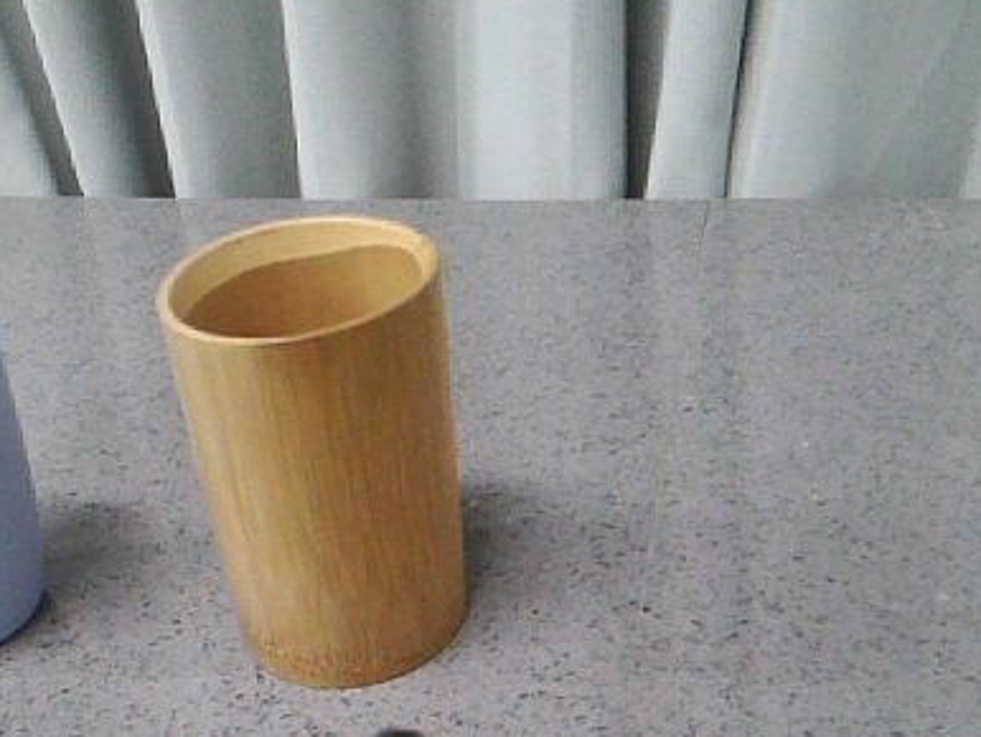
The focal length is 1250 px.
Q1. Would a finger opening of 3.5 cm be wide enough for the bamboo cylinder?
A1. no

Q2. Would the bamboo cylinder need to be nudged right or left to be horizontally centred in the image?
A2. right

